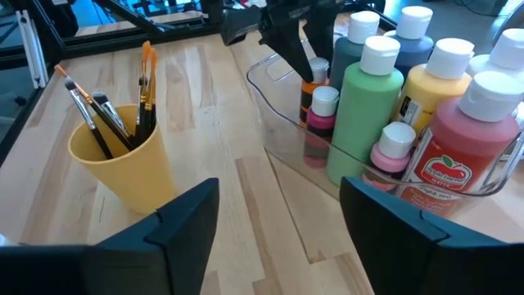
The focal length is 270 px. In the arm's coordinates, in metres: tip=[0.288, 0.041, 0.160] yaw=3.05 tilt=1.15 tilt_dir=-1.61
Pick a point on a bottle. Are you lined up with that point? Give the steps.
Bottle: at (373, 80)
Where the gripper would land, going straight down: below the picture
Offset right in the picture ≈ 0.078 m
Offset up in the picture ≈ 0.129 m
Picture right, in the arm's axes = (cos(yaw), sin(yaw)) = (cos(3.05), sin(3.05)) = (-0.996, 0.091)
Picture up, in the arm's axes = (-sin(yaw), cos(yaw)) = (-0.091, -0.996)
Move = offset right × picture right + offset up × picture up = 0.078 × (-0.996, 0.091) + 0.129 × (-0.091, -0.996) = (-0.089, -0.121) m
Goal = tip + move = (0.288, 0.041) + (-0.089, -0.121) = (0.199, -0.080) m
Length of the move = √((-0.089)² + (-0.121)²) = 0.150 m
Lined up (within 0.02 m)? 0.150 ≥ 0.02, so no
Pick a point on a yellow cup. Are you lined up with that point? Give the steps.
Yellow cup: at (135, 173)
Where the gripper would land, going straight down: below the picture
Offset right in the picture ≈ -0.138 m
Offset up in the picture ≈ 0.093 m
Picture right, in the arm's axes = (cos(yaw), sin(yaw)) = (cos(3.05), sin(3.05)) = (-0.996, 0.091)
Picture up, in the arm's axes = (-sin(yaw), cos(yaw)) = (-0.091, -0.996)
Move = offset right × picture right + offset up × picture up = -0.138 × (-0.996, 0.091) + 0.093 × (-0.091, -0.996) = (0.129, -0.105) m
Goal = tip + move = (0.288, 0.041) + (0.129, -0.105) = (0.417, -0.064) m
Length of the move = √(0.129² + (-0.105)²) = 0.166 m
Lined up (within 0.02 m)? 0.166 ≥ 0.02, so no
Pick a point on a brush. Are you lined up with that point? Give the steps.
Brush: at (70, 83)
Where the gripper would land, going straight down: below the picture
Offset right in the picture ≈ -0.191 m
Offset up in the picture ≈ 0.148 m
Picture right, in the arm's axes = (cos(yaw), sin(yaw)) = (cos(3.05), sin(3.05)) = (-0.996, 0.091)
Picture up, in the arm's axes = (-sin(yaw), cos(yaw)) = (-0.091, -0.996)
Move = offset right × picture right + offset up × picture up = -0.191 × (-0.996, 0.091) + 0.148 × (-0.091, -0.996) = (0.177, -0.165) m
Goal = tip + move = (0.288, 0.041) + (0.177, -0.165) = (0.465, -0.124) m
Length of the move = √(0.177² + (-0.165)²) = 0.242 m
Lined up (within 0.02 m)? 0.242 ≥ 0.02, so no
